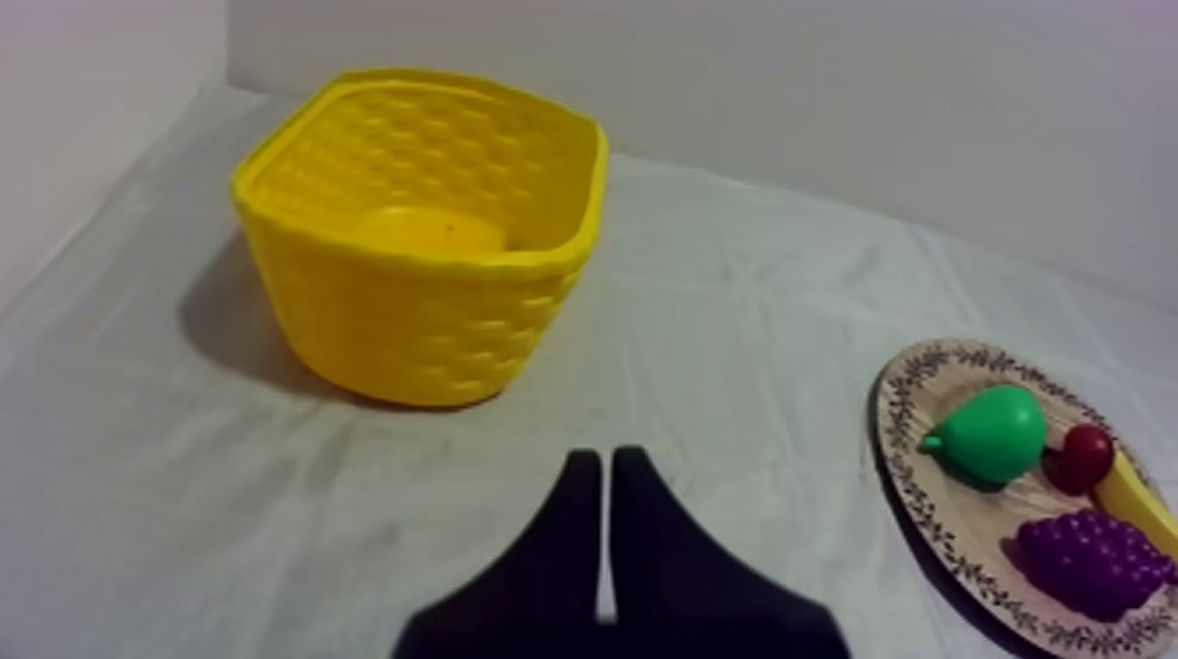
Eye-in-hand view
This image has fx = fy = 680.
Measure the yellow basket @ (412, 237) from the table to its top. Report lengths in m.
0.115 metres

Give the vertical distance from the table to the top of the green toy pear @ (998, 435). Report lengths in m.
0.063 metres

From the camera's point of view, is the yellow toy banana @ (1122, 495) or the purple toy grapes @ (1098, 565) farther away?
the yellow toy banana

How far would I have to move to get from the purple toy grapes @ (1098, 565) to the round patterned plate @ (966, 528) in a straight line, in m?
0.098 metres

